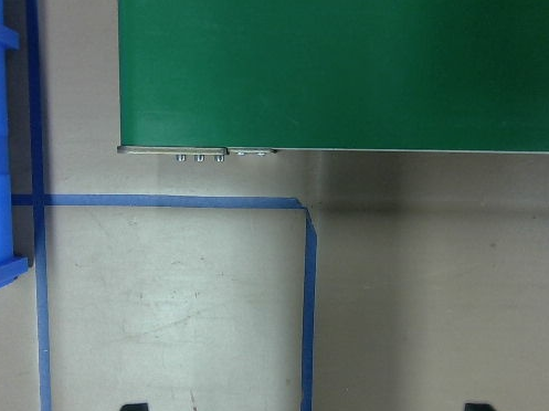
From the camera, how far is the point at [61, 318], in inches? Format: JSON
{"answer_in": 17.9}
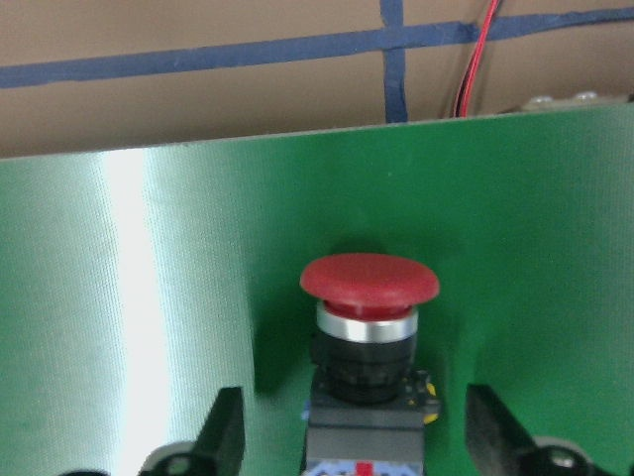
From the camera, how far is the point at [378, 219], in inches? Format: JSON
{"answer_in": 5.9}
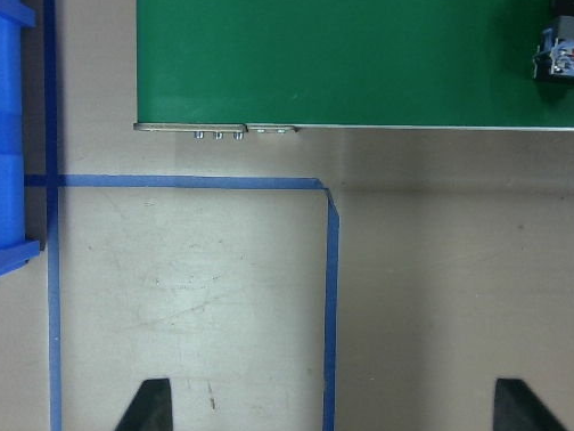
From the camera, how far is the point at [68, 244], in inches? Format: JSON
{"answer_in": 18.0}
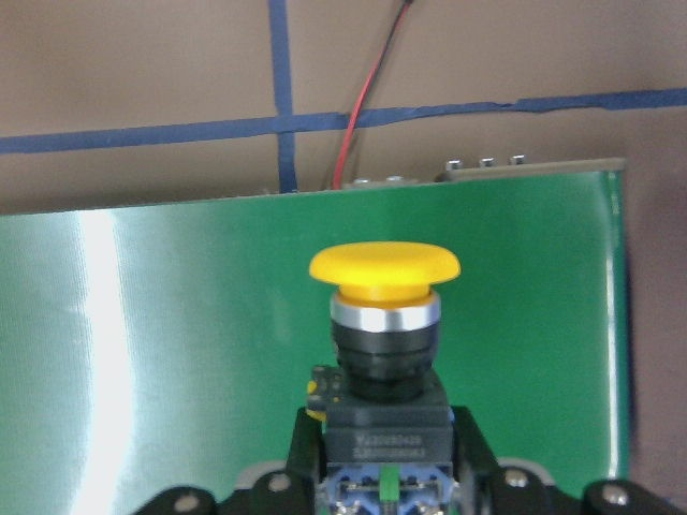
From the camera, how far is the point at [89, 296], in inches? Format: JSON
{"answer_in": 8.6}
